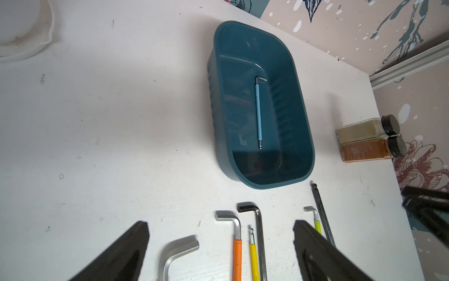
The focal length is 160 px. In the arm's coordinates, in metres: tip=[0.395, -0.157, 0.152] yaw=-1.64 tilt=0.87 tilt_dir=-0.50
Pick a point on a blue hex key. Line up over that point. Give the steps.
Blue hex key: pixel (258, 112)
Where the gripper would land: (176, 206)
Error right in the image ≈ 0.143 m
Error up in the image ≈ 0.157 m
Image right, in the arm's axes = (cos(yaw), sin(yaw)) = (cos(-1.64), sin(-1.64)) = (-0.069, -0.998)
Image up, in the arm's axes = (-sin(yaw), cos(yaw)) = (0.998, -0.069)
Move = error right × image right + error up × image up = 0.143 × (-0.069, -0.998) + 0.157 × (0.998, -0.069) = (0.147, -0.154) m
Goal = tip + move = (0.395, -0.157) + (0.147, -0.154) = (0.542, -0.311) m
Distance to move = √(0.147² + (-0.154)²) = 0.213 m
Lined up before the move (within 0.02 m)? 0.213 ≥ 0.02, so no
